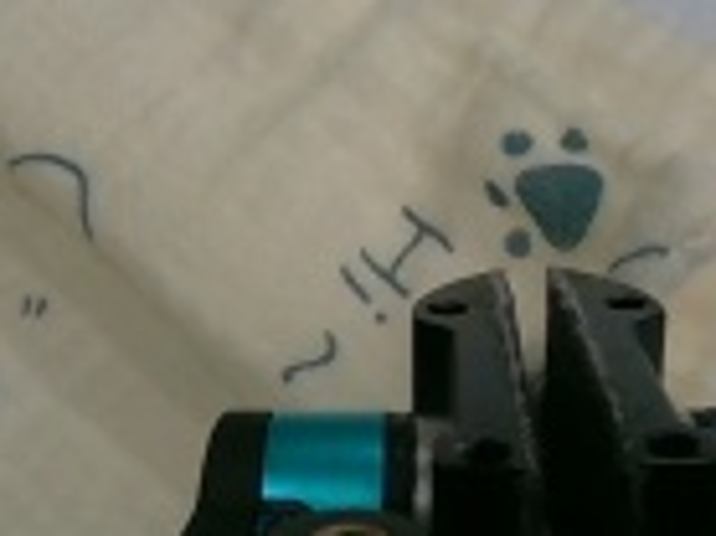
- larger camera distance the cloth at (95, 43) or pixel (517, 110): cloth at (95, 43)
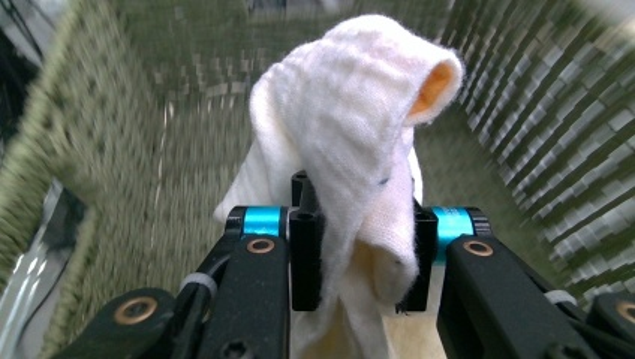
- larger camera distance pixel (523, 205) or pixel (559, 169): pixel (523, 205)
